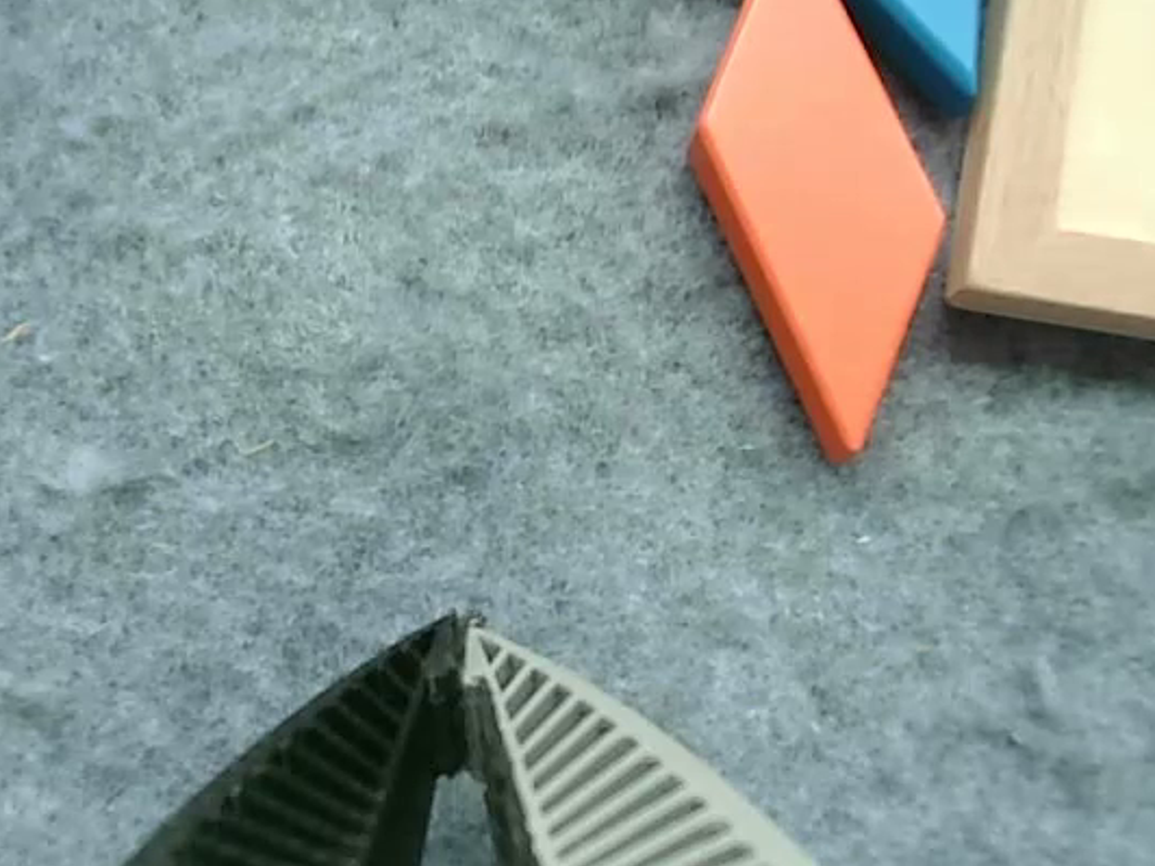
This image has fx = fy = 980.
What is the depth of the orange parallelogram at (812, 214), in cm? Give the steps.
Physical size ≈ 2.6 cm
Opposite edges: (732, 252), (921, 165)
Size in the image = √((921 − 732)² + (252 − 165)²) = 208 px
Depth = focal length × physical size / size in the image = 980 × 2.6 / 208 = 12.2 cm
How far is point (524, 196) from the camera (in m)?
0.139
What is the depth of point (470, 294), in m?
0.138
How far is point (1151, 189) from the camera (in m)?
0.125
